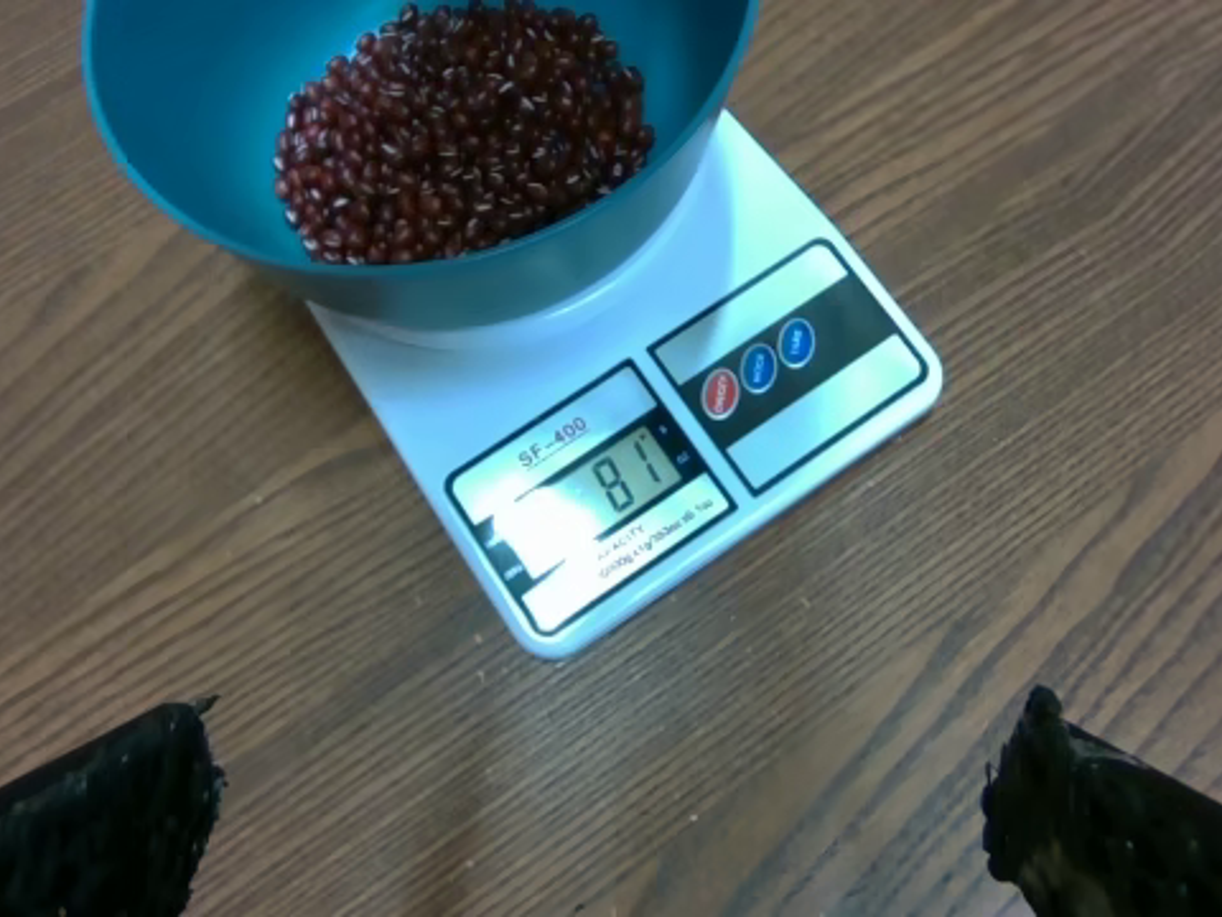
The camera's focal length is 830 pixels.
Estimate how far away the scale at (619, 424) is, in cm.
26.0
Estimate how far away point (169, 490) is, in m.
0.272
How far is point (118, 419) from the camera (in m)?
0.282
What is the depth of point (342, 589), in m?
0.257
